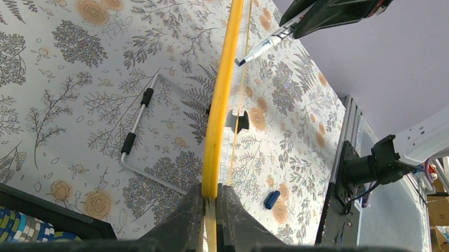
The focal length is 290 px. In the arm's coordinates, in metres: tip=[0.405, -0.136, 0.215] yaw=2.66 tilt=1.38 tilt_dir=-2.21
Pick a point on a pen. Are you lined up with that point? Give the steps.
Pen: pixel (285, 30)
Spot straight below the gripper: (108, 234)
Error right in the picture ≈ 0.070 m
Error up in the picture ≈ 0.160 m
Picture right, in the arm's axes = (cos(yaw), sin(yaw)) = (cos(2.66), sin(2.66)) = (-0.886, 0.463)
Picture up, in the arm's axes = (-sin(yaw), cos(yaw)) = (-0.463, -0.886)
Move = error right × picture right + error up × picture up = 0.070 × (-0.886, 0.463) + 0.160 × (-0.463, -0.886) = (-0.136, -0.109) m
Target = tip + move = (0.405, -0.136) + (-0.136, -0.109) = (0.269, -0.245) m
Length of the move = √((-0.136)² + (-0.109)²) = 0.174 m
Lined up (within 0.02 m)? 0.174 ≥ 0.02, so no
